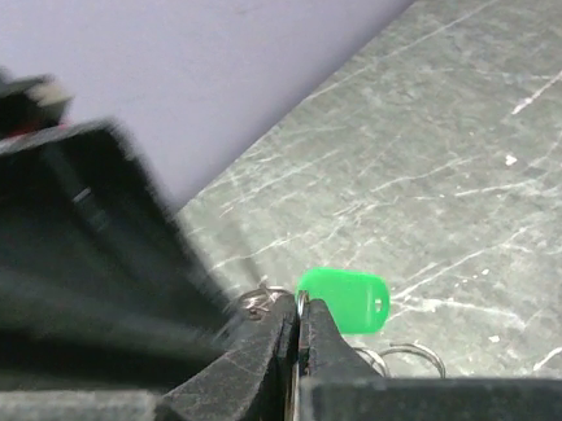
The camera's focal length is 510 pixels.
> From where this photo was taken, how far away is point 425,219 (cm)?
56.0 cm
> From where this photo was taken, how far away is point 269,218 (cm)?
68.5 cm
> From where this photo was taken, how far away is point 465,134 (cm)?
59.3 cm
